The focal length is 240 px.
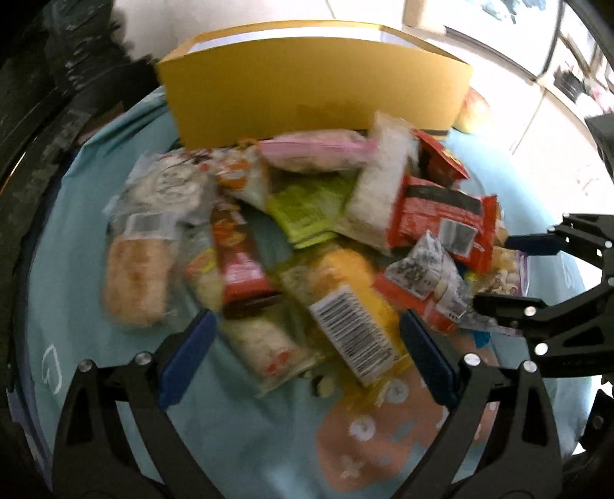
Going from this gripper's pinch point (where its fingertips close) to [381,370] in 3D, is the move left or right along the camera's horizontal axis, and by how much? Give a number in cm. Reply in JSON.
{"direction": "right", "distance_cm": 3.9}

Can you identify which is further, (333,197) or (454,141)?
(454,141)

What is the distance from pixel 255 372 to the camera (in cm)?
12.6

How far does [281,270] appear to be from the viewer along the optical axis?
15.2 cm

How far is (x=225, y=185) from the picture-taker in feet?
0.549

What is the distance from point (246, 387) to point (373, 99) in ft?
0.874

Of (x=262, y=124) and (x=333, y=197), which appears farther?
(x=262, y=124)

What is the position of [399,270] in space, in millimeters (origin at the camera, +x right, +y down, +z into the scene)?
(54, 15, 129)

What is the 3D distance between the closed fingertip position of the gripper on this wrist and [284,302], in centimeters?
1.3

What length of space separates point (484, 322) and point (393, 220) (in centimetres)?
10.2

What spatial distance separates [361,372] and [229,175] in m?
0.156

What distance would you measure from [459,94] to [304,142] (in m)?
0.222

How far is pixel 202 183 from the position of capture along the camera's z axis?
17.8 cm

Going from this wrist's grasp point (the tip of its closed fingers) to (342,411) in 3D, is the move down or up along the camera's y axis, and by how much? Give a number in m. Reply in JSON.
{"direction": "down", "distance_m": 0.070}

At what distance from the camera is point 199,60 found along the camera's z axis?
0.128 meters

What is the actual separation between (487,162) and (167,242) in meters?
0.384

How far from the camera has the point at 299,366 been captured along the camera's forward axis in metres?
0.120

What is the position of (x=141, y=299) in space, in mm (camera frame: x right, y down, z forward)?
(-104, 35, 120)

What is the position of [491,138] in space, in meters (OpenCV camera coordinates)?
(0.324, -0.185, 0.286)

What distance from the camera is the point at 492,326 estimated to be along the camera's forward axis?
12.3 cm

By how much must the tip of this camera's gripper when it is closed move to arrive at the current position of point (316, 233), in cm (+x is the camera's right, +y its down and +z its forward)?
(0.7, -4.2, 2.3)

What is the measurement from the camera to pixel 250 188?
162 millimetres

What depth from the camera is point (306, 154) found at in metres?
0.148

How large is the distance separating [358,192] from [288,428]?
0.162 meters

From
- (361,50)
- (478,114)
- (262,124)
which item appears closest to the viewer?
(361,50)

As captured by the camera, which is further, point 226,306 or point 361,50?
point 361,50

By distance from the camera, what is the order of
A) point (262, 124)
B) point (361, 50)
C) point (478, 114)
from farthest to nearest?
point (478, 114)
point (262, 124)
point (361, 50)
